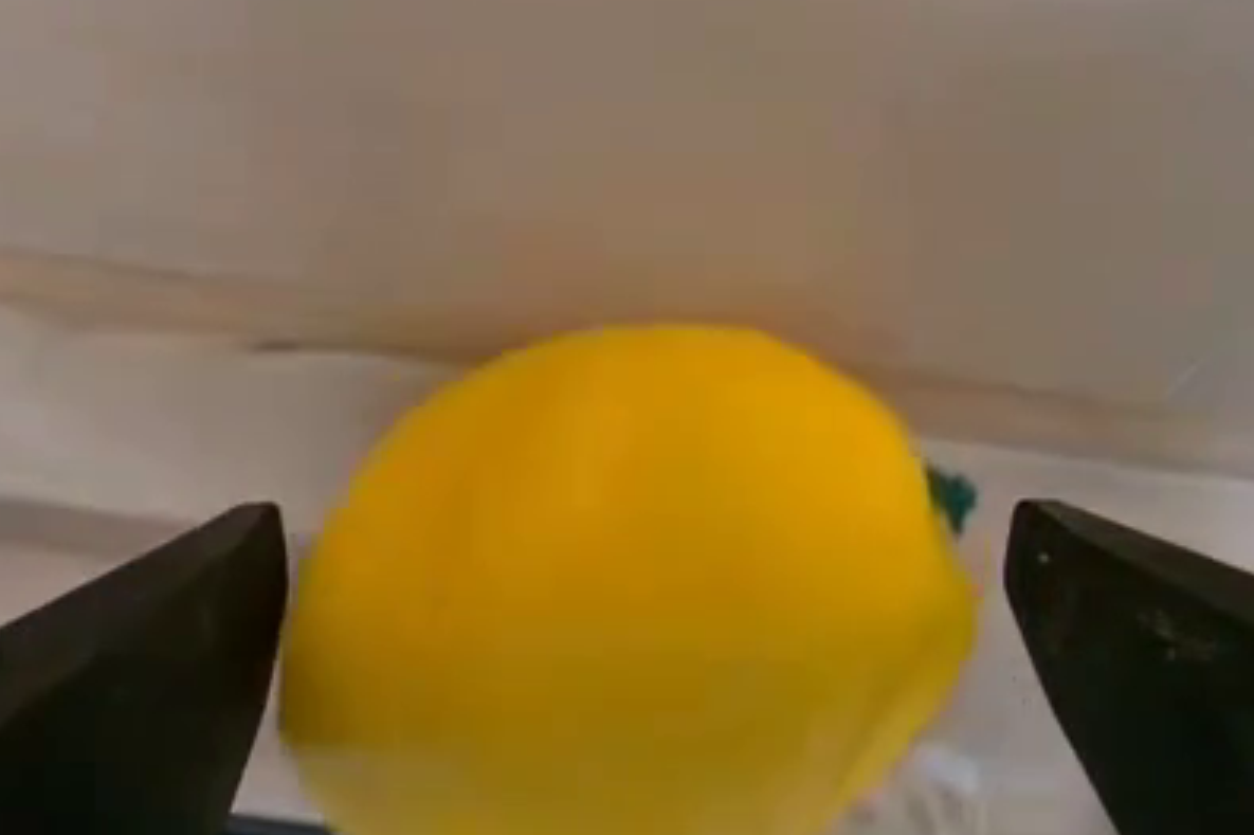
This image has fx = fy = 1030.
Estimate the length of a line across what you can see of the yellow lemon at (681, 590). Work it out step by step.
Real size ≈ 6.5 cm
Edge pixels: (302, 780), (921, 471)
Apparent size = √((921 - 302)² + (780 - 471)²) = 692 px
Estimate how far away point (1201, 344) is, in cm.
10.7
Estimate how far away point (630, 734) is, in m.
0.087
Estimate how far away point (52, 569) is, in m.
0.156
